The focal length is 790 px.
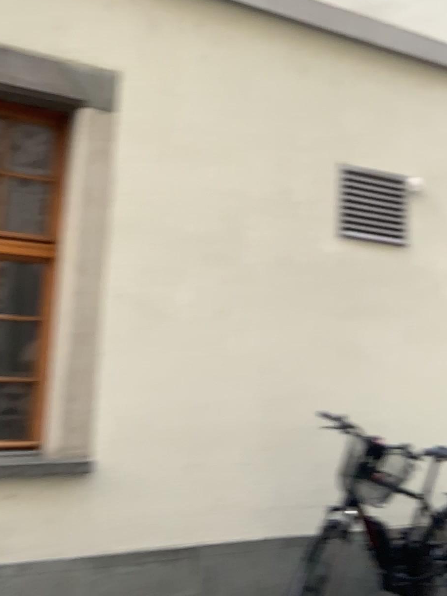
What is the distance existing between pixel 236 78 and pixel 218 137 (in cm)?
41

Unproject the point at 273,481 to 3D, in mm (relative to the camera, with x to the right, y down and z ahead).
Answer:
(296, 1075, 4745)

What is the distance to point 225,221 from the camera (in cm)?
467

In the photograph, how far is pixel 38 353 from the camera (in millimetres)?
4226

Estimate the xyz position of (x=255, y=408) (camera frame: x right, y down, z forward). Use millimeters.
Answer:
(188, 646, 4713)

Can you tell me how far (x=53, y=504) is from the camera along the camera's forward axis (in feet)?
13.4

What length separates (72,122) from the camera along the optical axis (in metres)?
4.29

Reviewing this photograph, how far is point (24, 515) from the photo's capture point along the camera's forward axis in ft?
13.1

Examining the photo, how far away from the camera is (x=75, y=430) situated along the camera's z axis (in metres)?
4.14

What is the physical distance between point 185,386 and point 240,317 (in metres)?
0.53

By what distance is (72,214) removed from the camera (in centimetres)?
419

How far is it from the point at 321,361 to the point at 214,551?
1.28 m

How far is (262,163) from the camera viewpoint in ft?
15.8

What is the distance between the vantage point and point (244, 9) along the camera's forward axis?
4.79 meters

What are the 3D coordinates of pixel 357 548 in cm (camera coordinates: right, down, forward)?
(78, 143, 467)
